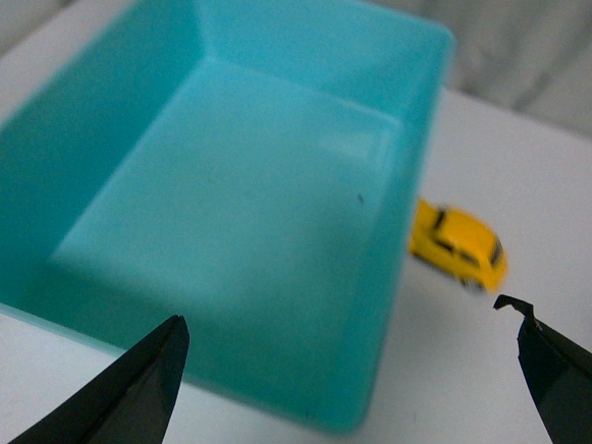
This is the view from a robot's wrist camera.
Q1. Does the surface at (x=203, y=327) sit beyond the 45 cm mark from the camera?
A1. No.

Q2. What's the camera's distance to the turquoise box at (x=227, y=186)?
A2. 36.3 cm.

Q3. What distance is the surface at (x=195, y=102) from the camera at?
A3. 41.0 cm.

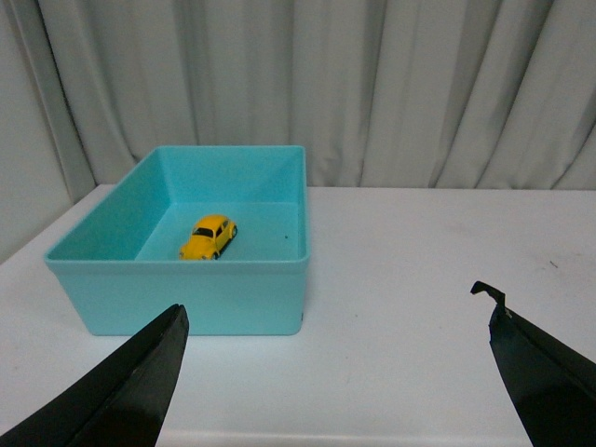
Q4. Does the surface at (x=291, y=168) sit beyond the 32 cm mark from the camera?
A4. Yes.

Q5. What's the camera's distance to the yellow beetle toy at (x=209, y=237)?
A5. 49.8 cm.

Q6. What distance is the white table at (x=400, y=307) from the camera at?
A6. 45.7 cm.

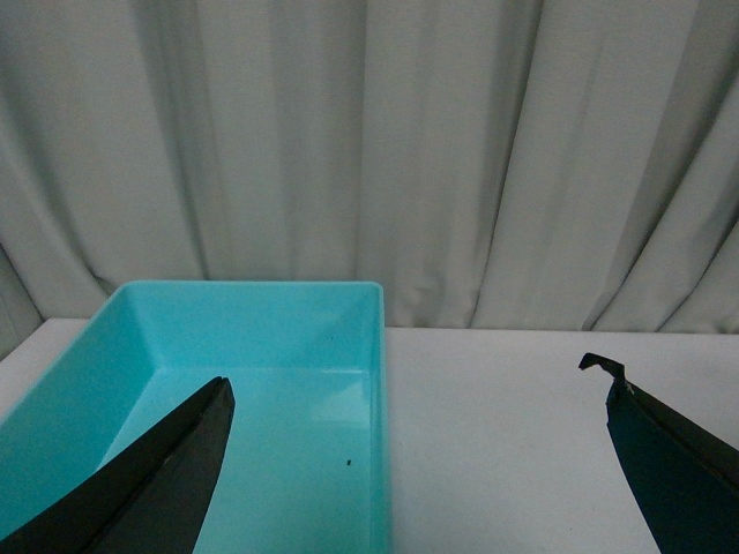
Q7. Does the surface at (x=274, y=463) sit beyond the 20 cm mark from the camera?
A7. Yes.

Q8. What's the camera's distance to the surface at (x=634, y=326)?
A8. 53.1 cm.

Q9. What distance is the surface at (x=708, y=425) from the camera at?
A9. 42.3 cm.

